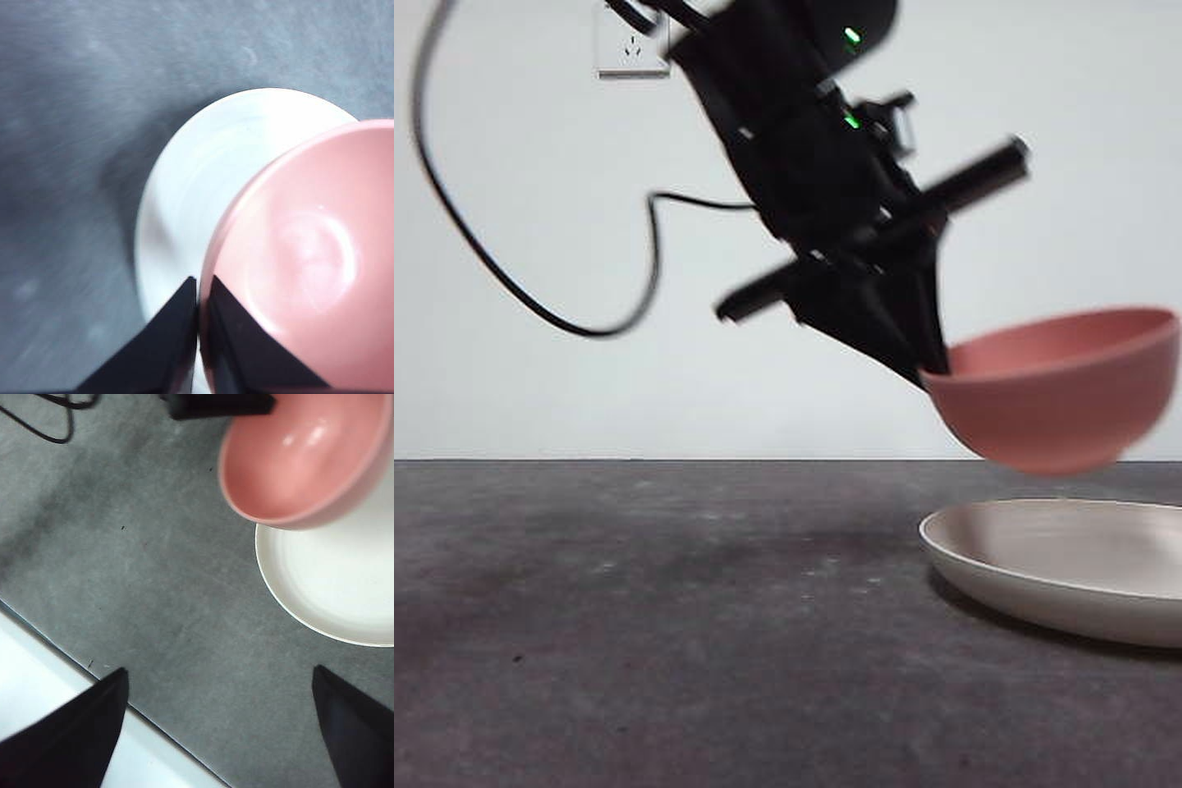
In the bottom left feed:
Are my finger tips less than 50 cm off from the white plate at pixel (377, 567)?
yes
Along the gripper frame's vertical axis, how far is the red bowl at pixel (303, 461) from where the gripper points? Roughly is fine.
up by 6 cm
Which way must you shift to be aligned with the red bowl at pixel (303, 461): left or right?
right
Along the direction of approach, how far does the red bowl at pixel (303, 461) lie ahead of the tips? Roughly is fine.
20 cm
